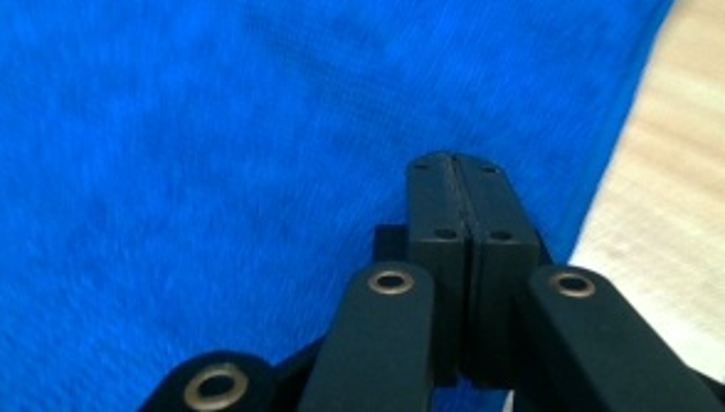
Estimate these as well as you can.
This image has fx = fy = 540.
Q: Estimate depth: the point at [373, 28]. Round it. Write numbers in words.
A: twelve centimetres
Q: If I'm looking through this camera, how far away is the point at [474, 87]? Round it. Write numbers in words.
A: twelve centimetres
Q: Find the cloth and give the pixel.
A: [193, 70]
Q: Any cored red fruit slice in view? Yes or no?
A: no
